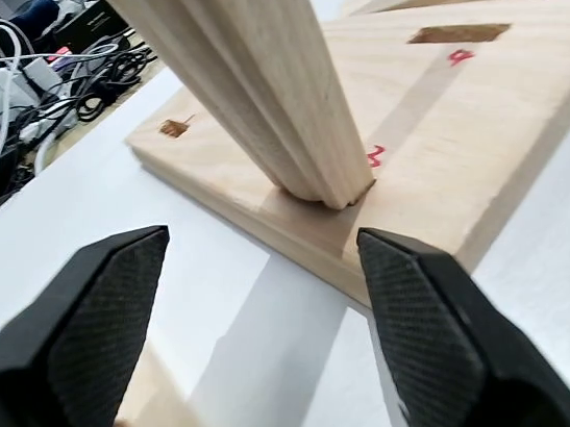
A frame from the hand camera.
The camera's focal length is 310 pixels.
**I'm wondering how far pixel column 223, row 85 is from pixel column 308, row 19.
(A) 2.5 centimetres
(B) 4.6 centimetres**
A

**what is distance of pixel column 554, row 199 to the camera
(A) 6.2 centimetres
(B) 41.4 centimetres
(C) 11.7 centimetres
(D) 22.1 centimetres**
C

**Give me the range from the camera to pixel column 505, row 235.
(A) 40.4 centimetres
(B) 75.7 centimetres
(C) 21.6 centimetres
(D) 11.6 centimetres**
D

**In terms of distance from the camera, does pixel column 530, row 186 exceed pixel column 308, row 19?
(A) Yes
(B) No**
A

**distance pixel column 505, row 235 and pixel column 530, row 186
(A) 4.3 centimetres
(B) 2.4 centimetres**
B

